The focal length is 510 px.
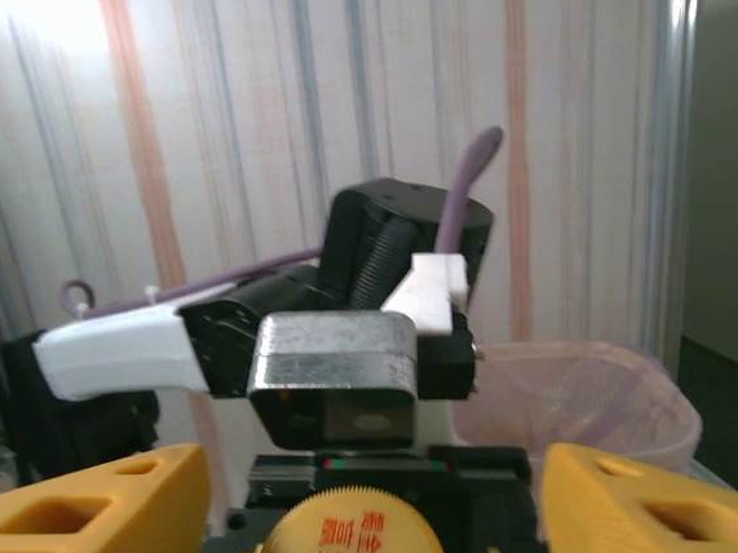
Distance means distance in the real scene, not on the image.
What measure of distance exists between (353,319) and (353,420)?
27 millimetres

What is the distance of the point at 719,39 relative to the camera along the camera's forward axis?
2.474 meters

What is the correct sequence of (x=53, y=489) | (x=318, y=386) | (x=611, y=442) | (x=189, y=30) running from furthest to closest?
(x=189, y=30)
(x=611, y=442)
(x=318, y=386)
(x=53, y=489)

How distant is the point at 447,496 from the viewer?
158 millimetres

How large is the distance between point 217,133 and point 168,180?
0.092 m

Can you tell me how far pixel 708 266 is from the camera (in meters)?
2.744

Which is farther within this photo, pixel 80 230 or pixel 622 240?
pixel 622 240

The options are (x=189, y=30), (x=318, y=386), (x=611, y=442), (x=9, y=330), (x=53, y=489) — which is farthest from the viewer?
(x=9, y=330)

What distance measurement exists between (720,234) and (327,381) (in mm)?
3129

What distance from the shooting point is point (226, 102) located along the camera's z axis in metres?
0.682

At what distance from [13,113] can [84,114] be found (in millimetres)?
84

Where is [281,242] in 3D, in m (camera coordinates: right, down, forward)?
(-0.127, -0.049, 0.739)

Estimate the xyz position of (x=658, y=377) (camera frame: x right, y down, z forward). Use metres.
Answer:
(0.319, 0.112, 0.553)

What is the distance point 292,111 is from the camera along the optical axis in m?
0.698

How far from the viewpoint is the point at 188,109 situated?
2.220 feet

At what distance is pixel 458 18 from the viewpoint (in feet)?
2.308

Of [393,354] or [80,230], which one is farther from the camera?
[80,230]

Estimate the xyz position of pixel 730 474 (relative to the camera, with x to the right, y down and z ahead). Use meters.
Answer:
(1.386, 0.760, 1.910)

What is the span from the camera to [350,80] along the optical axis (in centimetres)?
70.1

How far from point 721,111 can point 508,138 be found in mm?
2426

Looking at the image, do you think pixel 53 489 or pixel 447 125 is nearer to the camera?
pixel 53 489

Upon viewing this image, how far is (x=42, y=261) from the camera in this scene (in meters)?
0.696

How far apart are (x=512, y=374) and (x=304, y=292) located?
0.469m
